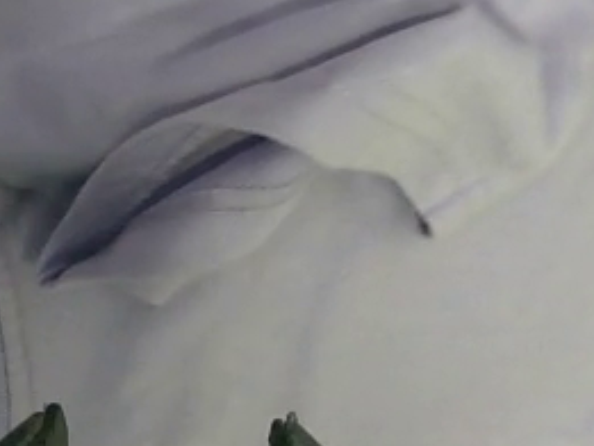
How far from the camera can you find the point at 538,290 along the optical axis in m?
0.309

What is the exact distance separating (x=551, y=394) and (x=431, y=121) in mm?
161

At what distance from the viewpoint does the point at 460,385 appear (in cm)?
30.2

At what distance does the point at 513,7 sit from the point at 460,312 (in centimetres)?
9.3

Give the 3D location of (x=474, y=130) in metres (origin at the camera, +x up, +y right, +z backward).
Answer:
(0.022, 0.042, -0.226)

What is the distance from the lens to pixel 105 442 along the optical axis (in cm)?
23.1

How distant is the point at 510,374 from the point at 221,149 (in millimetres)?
164

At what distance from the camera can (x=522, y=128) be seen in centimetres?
23.4

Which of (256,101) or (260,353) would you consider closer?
(256,101)

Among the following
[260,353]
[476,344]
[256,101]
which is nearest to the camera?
[256,101]

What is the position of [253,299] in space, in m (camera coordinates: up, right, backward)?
(-0.021, -0.012, -0.245)

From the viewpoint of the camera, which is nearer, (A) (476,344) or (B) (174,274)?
(B) (174,274)

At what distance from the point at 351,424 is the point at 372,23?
0.437ft

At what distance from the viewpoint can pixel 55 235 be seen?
0.198 metres

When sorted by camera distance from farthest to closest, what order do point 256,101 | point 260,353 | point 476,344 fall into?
point 476,344, point 260,353, point 256,101

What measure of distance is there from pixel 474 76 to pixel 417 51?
0.067ft

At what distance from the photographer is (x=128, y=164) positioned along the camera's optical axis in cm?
19.4

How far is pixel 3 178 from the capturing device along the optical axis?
0.193m

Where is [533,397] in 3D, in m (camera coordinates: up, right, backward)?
(-0.063, 0.084, -0.325)

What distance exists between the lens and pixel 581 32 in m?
0.286

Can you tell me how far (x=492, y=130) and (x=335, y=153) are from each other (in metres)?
0.057

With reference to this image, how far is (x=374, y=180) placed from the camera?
25.8 centimetres
